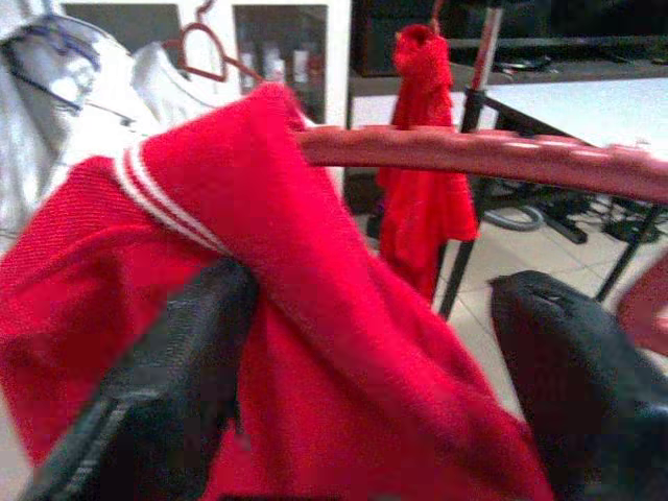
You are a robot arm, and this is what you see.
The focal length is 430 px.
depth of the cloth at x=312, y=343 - 9.1 cm
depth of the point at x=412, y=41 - 61.1 cm
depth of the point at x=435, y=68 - 58.2 cm
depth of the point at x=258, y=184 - 8.0 cm
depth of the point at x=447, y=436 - 8.5 cm
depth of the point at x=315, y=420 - 9.9 cm
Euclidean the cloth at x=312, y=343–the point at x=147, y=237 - 4.3 cm
